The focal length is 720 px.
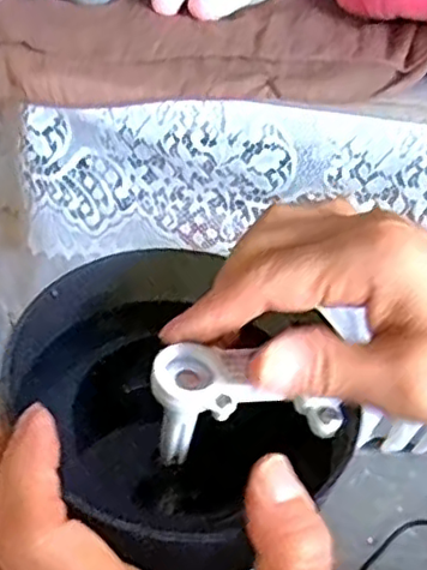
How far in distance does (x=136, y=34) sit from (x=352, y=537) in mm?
658

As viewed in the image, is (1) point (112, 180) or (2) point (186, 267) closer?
(2) point (186, 267)

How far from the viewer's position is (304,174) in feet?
2.369

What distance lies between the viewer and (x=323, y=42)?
2.404ft

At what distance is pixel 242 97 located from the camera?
2.261ft

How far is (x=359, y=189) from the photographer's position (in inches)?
28.56

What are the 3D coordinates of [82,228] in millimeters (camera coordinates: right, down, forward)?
(-148, -64, 826)

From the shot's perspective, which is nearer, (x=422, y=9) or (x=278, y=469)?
(x=278, y=469)

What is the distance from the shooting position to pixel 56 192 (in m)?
0.806

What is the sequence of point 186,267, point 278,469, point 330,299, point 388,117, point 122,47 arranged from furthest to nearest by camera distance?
point 122,47, point 388,117, point 186,267, point 330,299, point 278,469

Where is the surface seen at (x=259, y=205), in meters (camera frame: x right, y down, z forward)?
(0.049, -0.084, 0.767)

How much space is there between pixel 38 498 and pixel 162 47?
2.067 feet

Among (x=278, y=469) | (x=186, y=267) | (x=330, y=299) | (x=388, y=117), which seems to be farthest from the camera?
(x=388, y=117)

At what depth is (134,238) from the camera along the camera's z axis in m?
0.829

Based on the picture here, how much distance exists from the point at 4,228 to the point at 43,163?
0.507 feet

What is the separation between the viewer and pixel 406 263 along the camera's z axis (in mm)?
220

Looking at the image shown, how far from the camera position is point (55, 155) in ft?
2.568

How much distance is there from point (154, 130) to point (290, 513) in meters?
0.582

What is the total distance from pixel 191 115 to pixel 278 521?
0.566m

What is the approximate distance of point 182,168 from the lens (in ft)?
2.476

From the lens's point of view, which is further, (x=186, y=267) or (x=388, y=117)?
(x=388, y=117)

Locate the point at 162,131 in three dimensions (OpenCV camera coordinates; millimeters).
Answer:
(-51, -155, 730)

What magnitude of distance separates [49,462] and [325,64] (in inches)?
23.46
